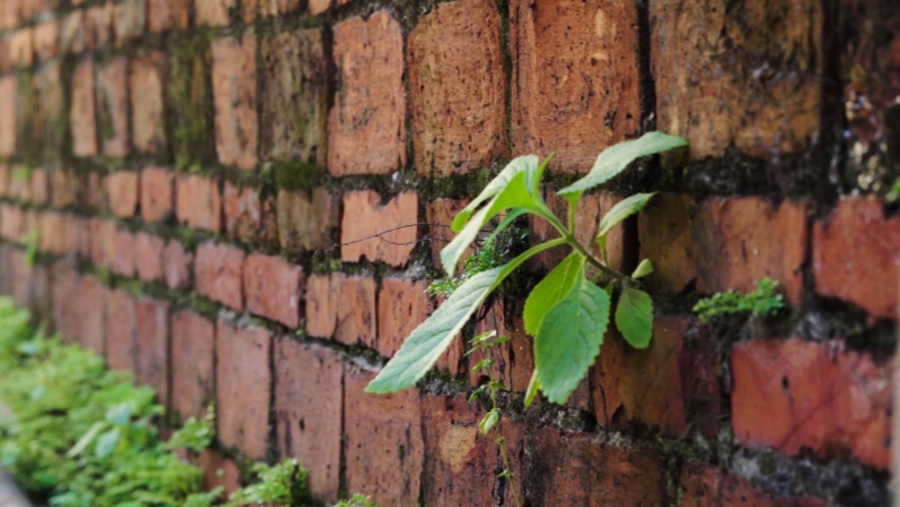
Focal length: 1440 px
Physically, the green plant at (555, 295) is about 0.37m in length.
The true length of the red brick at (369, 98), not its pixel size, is 0.20m.
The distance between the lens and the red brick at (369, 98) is 1.83m.
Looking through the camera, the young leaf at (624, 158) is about 1.32m away.
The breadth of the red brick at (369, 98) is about 0.09m.
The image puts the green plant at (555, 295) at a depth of 1.39m.
